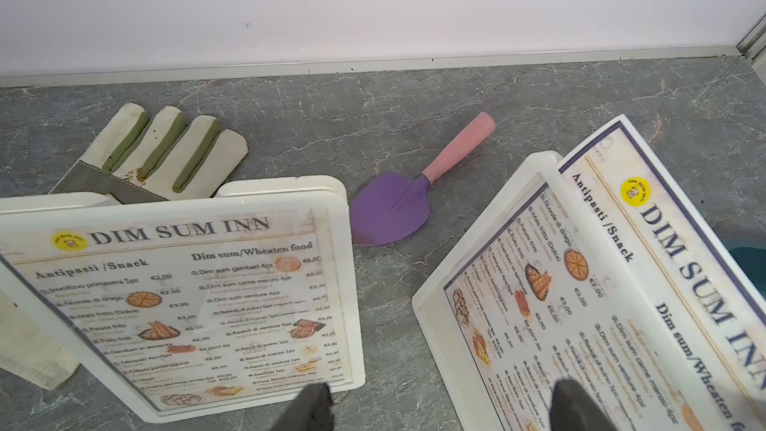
For the fingertips to be even with the DIM SUM INN menu located at 171,303, the arm must advance eleven centimetres.
To line the gripper up with the DIM SUM INN menu located at 171,303, it needs to move fifteen centimetres left.
